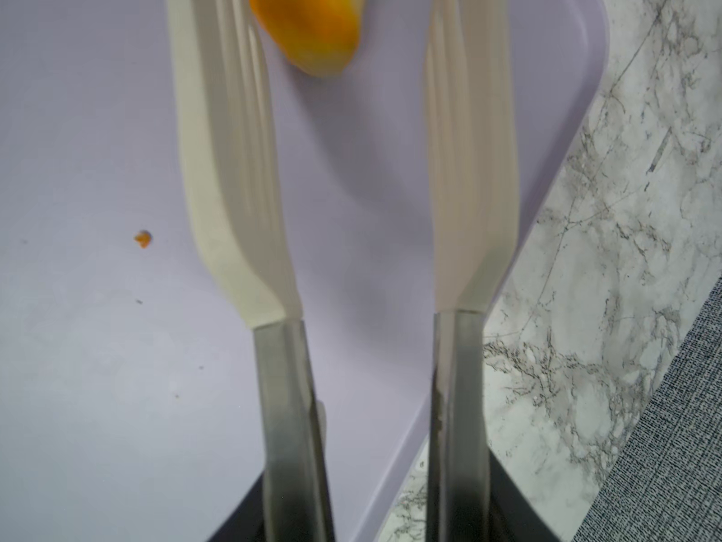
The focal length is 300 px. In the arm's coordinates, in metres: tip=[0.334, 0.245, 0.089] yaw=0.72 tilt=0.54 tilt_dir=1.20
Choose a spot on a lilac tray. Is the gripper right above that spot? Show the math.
Lilac tray: pixel (115, 416)
Going straight down, the gripper lands at: (318, 337)
Offset right in the image ≈ -0.083 m
Offset up in the image ≈ -0.014 m
Image right, in the arm's axes = (cos(yaw), sin(yaw)) = (cos(0.72), sin(0.72)) = (0.752, 0.659)
Image up, in the arm's axes = (-sin(yaw), cos(yaw)) = (-0.659, 0.752)
Move = offset right × image right + offset up × image up = -0.083 × (0.752, 0.659) + (-0.014) × (-0.659, 0.752) = (-0.053, -0.065) m
Target = tip + move = (0.334, 0.245) + (-0.053, -0.065) = (0.281, 0.180) m
Distance to move = √((-0.053)² + (-0.065)²) = 0.084 m
Lined up (within 0.02 m)? 0.084 ≥ 0.02, so no
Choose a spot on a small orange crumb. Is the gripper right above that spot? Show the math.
Small orange crumb: pixel (145, 235)
Going straight down, the gripper lands at: (318, 337)
Offset right in the image ≈ -0.062 m
Offset up in the image ≈ 0.053 m
Image right, in the arm's axes = (cos(yaw), sin(yaw)) = (cos(0.72), sin(0.72)) = (0.752, 0.659)
Image up, in the arm's axes = (-sin(yaw), cos(yaw)) = (-0.659, 0.752)
Move = offset right × image right + offset up × image up = -0.062 × (0.752, 0.659) + 0.053 × (-0.659, 0.752) = (-0.082, -0.001) m
Target = tip + move = (0.334, 0.245) + (-0.082, -0.001) = (0.252, 0.244) m
Distance to move = √((-0.082)² + (-0.001)²) = 0.082 m
Lined up (within 0.02 m)? 0.082 ≥ 0.02, so no
